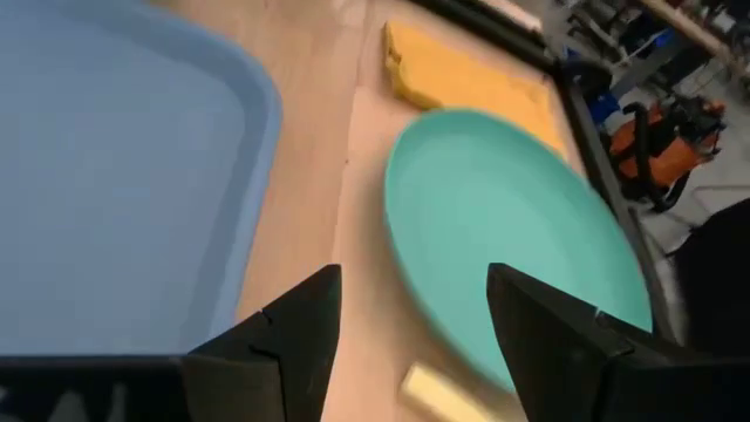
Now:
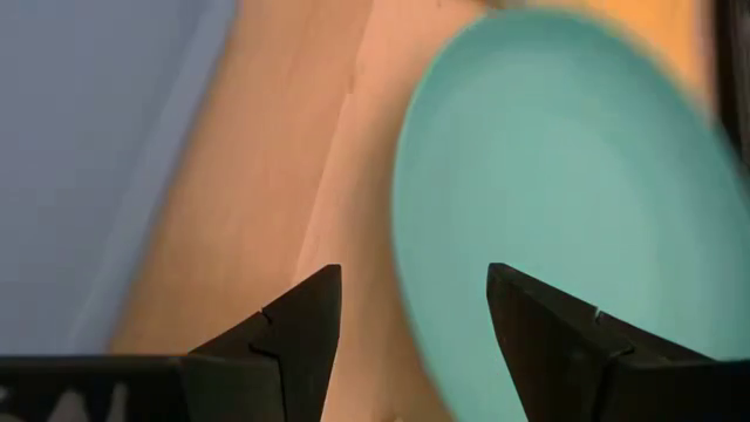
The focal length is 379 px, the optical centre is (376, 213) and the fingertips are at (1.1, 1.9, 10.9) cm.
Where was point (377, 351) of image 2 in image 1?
[389, 327]
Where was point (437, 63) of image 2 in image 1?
[399, 143]
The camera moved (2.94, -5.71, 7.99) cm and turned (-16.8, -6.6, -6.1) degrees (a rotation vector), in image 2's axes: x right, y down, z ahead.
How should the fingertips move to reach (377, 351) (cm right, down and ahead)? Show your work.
In image 1: (389, 327)
Lens distortion: small
Without the rotation = (389, 327) rotated by (16.8, 6.6, 6.1) degrees = (426, 216)
Shift in y = 216 - 351 = -135 px
Pixels from centre = 216 - 213 = 3 px
Depth = (focal length * move down - pixels from centre * move ahead) / shift = (379 * (-5.71) - 3 * 7.99) / (-135) = (-2164.09 - 23.97) / (-135) = -2188.06 / (-135) = 16.2 cm
Right of the camera = (x - centre x) * depth / focal length = (377 - 376) * 16.2 / 379 = 0.0 cm
Down from the camera = (y - centre y) * depth / focal length = (351 - 213) * 16.2 / 379 = 5.9 cm
From the fingertips = (right, down, depth) - fingertips = (0.0, 5.9, 16.2) - (1.1, 1.9, 10.9) = (-1.1, 4.0, 5.3) cm
Between the fingers? no
